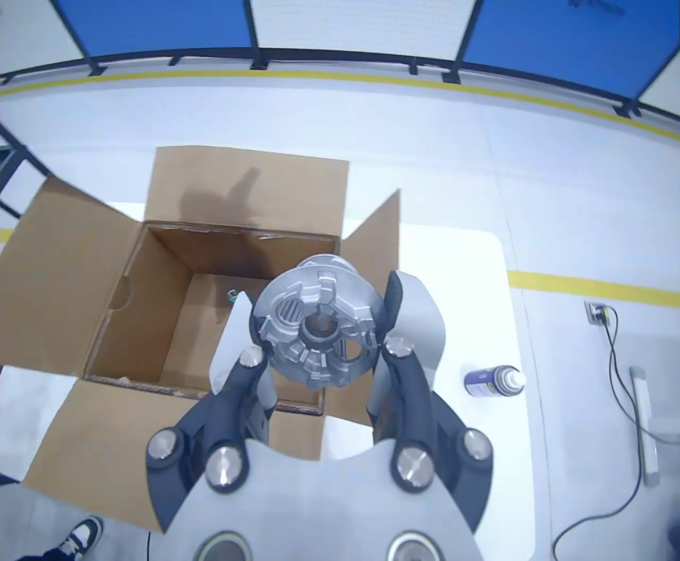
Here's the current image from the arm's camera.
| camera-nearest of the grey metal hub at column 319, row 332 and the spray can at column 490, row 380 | The grey metal hub. |
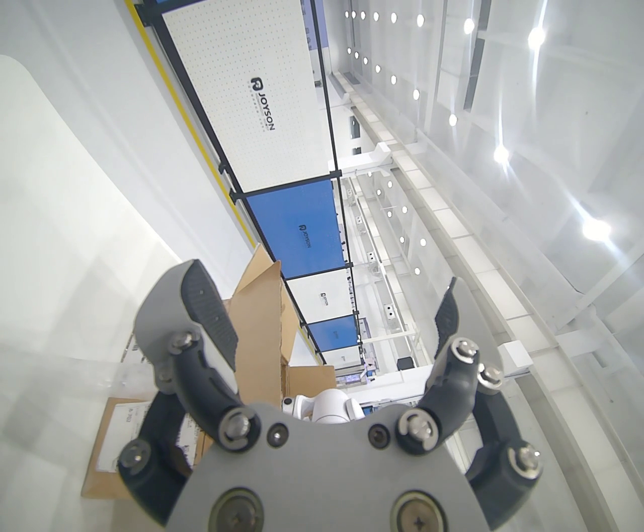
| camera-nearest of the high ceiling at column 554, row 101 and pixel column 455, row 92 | The high ceiling at column 554, row 101. |
